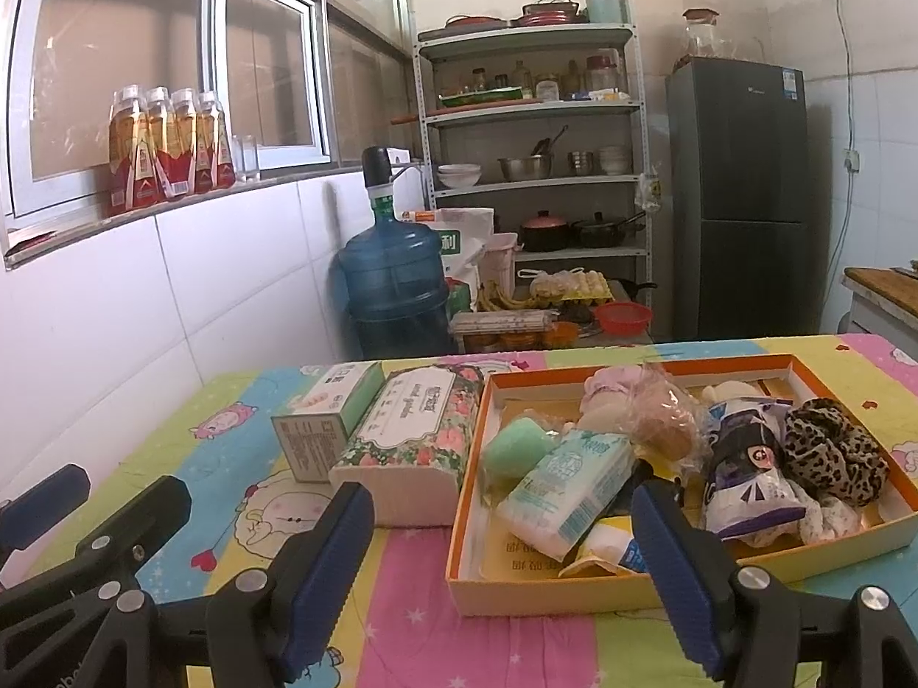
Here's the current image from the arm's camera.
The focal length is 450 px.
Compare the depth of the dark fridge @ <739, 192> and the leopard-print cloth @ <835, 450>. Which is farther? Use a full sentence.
Of the dark fridge @ <739, 192> and the leopard-print cloth @ <835, 450>, the one farther from the camera is the dark fridge.
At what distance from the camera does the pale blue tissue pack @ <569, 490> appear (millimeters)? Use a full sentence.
In this image, the depth of the pale blue tissue pack @ <569, 490> is roughly 237 mm.
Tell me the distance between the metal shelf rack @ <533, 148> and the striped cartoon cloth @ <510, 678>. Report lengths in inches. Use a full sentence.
The distance from the metal shelf rack @ <533, 148> to the striped cartoon cloth @ <510, 678> is 89.3 in.
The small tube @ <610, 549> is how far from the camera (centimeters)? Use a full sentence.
The small tube @ <610, 549> sits 21.7 cm from the camera.
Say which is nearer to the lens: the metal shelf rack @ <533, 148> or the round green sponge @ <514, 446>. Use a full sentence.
Of the two, the metal shelf rack @ <533, 148> and the round green sponge @ <514, 446>, the one nearest the camera is the round green sponge.
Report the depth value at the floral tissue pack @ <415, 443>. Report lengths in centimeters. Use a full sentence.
From where the picture was taken, the floral tissue pack @ <415, 443> is about 27.4 cm away.
